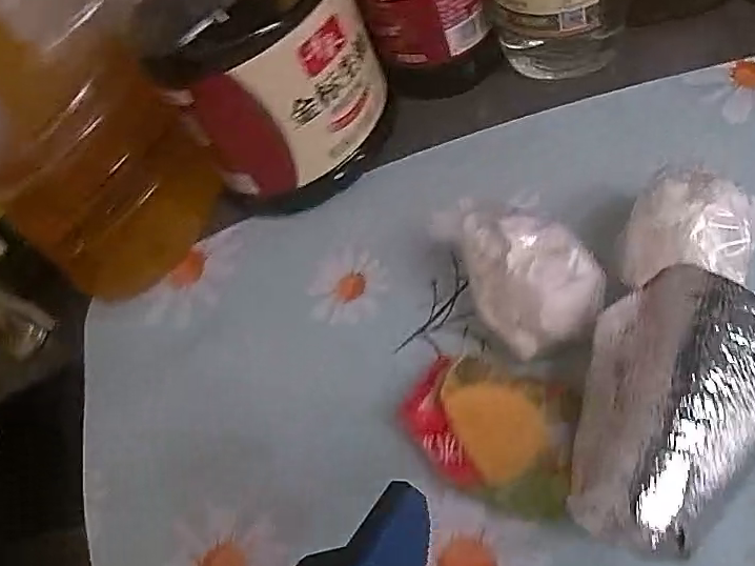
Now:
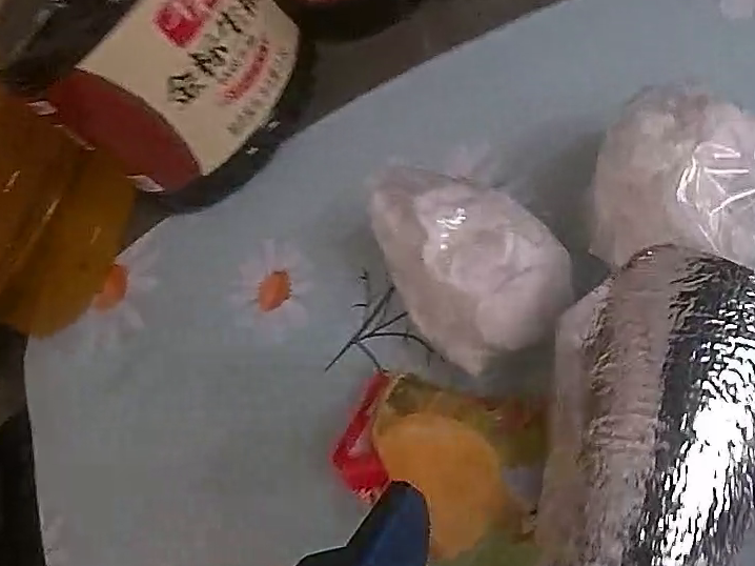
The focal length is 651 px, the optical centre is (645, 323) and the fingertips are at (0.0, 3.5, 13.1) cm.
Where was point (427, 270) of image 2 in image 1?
[508, 271]
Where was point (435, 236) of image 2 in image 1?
[517, 247]
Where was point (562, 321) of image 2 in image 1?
[600, 319]
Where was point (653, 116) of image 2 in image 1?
[675, 184]
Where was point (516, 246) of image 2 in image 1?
[577, 259]
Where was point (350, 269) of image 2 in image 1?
[420, 277]
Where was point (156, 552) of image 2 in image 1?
[205, 494]
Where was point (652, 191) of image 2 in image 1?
[671, 236]
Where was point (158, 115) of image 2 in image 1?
[278, 128]
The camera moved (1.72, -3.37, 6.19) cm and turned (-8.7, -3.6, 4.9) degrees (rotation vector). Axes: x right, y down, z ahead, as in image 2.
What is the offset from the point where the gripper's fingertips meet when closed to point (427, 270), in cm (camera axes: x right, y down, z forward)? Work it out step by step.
Match in image 1: (508, 271)
Lens distortion: small
With the camera's turn undone = (508, 271) rotated by (8.7, 3.6, -4.9) degrees = (539, 181)
Shift in x = 539 - 427 = 112 px
Pixels from centre = 539 - 645 = -106 px
Depth = (focal length * move right - pixels from centre * move ahead) / shift = (651 * 1.72 - (-106) * 6.19) / 112 = (1119.72 - (-656.14)) / 112 = 1775.86 / 112 = 15.9 cm
Right of the camera ~ -5.6 cm
Down from the camera ~ -1.3 cm
From the fingertips = (right, down, depth) - fingertips = (-5.6, -1.3, 15.9) - (0.0, 3.5, 13.1) = (-5.6, -4.8, 2.8) cm
Between the fingers? no
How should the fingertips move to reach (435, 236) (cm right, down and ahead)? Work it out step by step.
Match in image 1: (517, 247)
Lens distortion: small
With the camera's turn undone = (517, 247) rotated by (8.7, 3.6, -4.9) degrees = (546, 156)
Shift in x = 546 - 435 = 111 px
Pixels from centre = 546 - 645 = -99 px
Depth = (focal length * move right - pixels from centre * move ahead) / shift = (651 * 1.72 - (-99) * 6.19) / 111 = (1119.72 - (-612.81)) / 111 = 1732.53 / 111 = 15.6 cm
Right of the camera ~ -5.3 cm
Down from the camera ~ -2.2 cm
From the fingertips = (right, down, depth) - fingertips = (-5.3, -2.2, 15.6) - (0.0, 3.5, 13.1) = (-5.3, -5.7, 2.5) cm
Between the fingers? no
